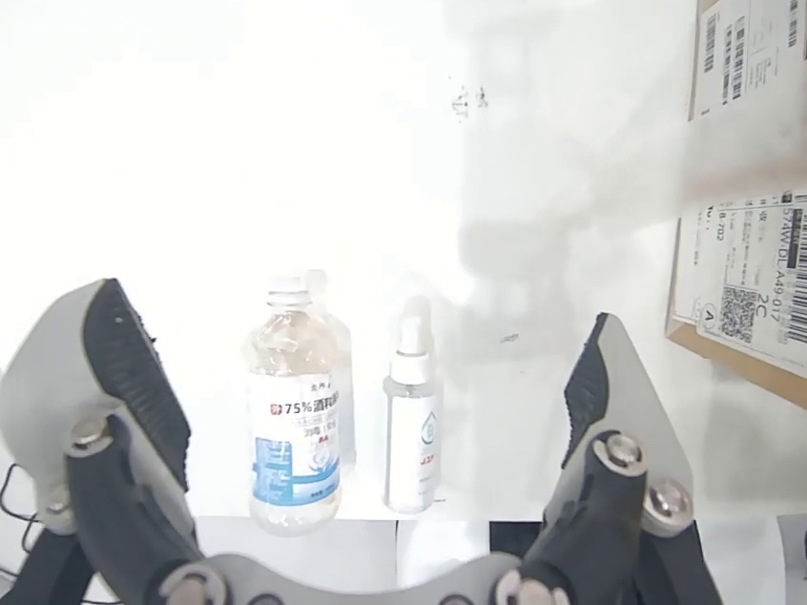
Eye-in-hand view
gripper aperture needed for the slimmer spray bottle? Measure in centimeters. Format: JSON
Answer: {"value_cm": 3.8}
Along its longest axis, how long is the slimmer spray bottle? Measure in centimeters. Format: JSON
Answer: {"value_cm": 15.5}
